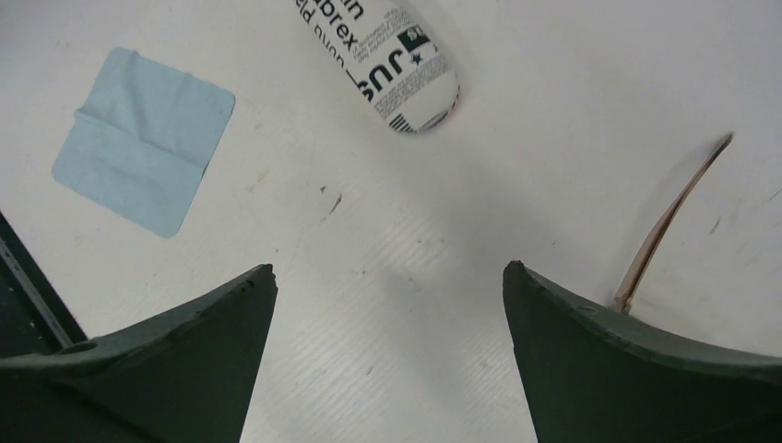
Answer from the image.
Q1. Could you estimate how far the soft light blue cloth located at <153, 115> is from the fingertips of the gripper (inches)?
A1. The gap is 12.0 inches.

